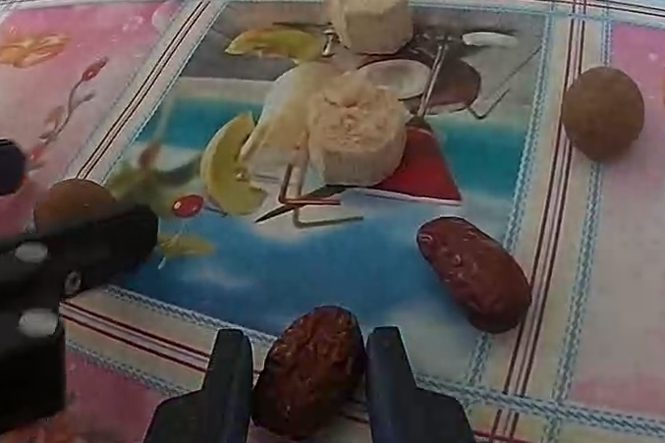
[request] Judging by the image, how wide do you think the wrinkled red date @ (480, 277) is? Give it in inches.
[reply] approximately 0.6 inches
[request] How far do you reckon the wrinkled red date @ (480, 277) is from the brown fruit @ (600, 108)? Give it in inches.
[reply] approximately 2.1 inches
